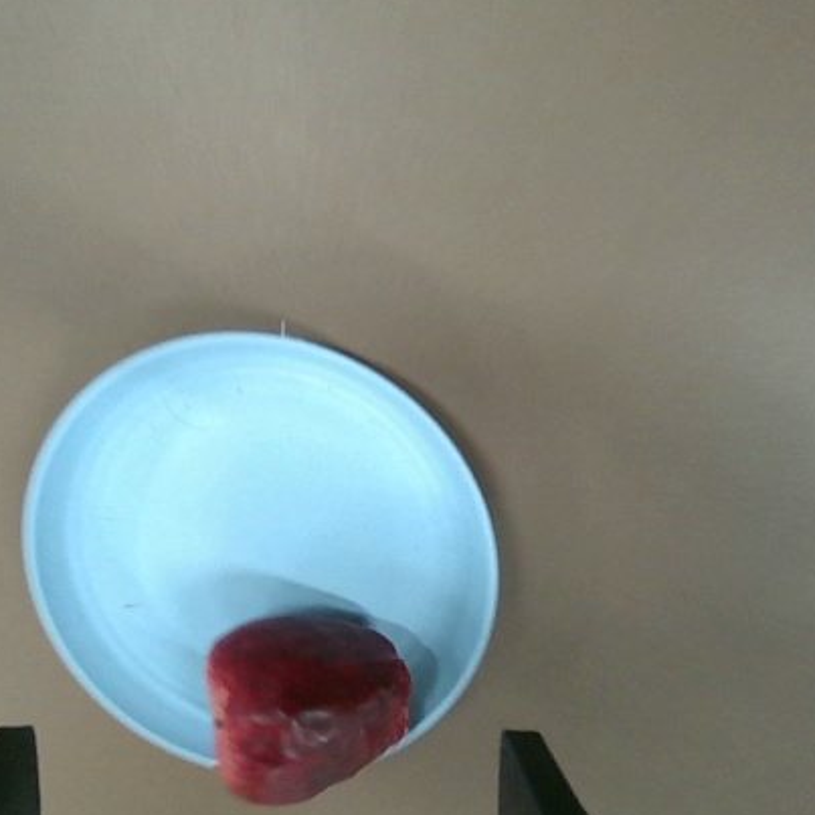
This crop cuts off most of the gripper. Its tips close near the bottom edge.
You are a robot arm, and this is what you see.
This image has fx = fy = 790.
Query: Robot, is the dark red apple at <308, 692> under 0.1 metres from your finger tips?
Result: no
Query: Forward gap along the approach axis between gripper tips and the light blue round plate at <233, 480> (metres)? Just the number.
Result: 0.169
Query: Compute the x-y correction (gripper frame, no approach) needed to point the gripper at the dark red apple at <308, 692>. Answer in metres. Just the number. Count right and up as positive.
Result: (0.006, -0.032)
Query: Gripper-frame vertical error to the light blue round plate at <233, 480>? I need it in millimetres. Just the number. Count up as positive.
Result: 47
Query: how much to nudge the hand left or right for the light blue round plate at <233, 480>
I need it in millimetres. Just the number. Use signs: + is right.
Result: -25
